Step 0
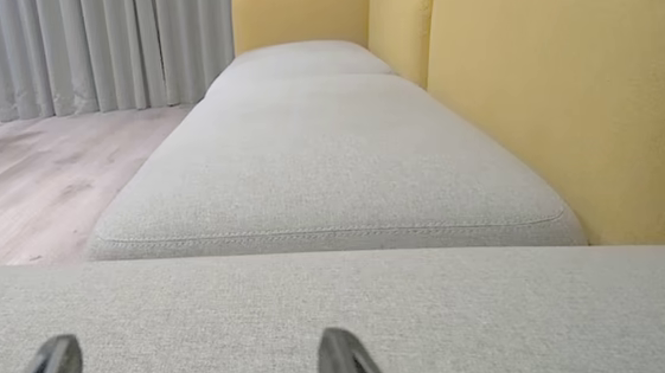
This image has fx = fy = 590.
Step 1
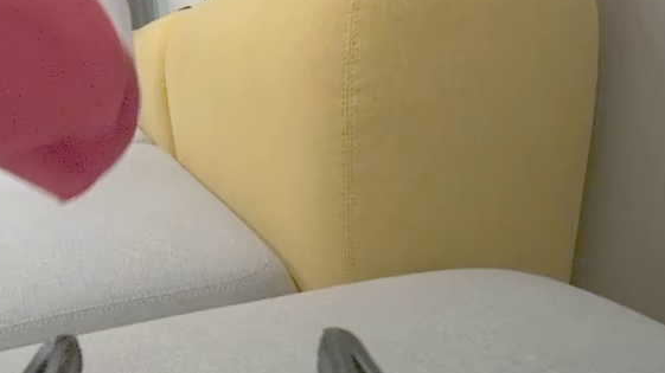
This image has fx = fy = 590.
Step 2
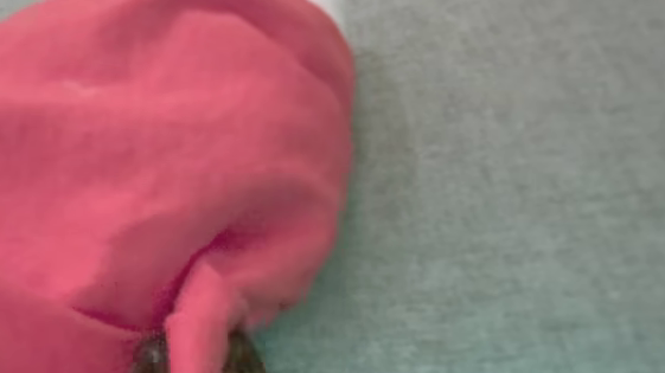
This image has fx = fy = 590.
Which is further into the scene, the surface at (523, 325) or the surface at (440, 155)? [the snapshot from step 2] The surface at (440, 155)
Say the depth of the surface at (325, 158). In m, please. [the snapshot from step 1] 0.65m
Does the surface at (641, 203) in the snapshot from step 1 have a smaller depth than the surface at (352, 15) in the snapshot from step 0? Yep
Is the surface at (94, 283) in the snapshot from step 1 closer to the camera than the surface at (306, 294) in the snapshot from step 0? Nope
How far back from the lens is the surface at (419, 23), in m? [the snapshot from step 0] 1.71m
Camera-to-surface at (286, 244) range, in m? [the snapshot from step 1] 0.75m
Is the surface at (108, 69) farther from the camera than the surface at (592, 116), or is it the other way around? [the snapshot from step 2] The surface at (592, 116)
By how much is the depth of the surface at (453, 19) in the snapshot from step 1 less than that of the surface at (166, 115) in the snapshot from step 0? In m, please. 2.76m
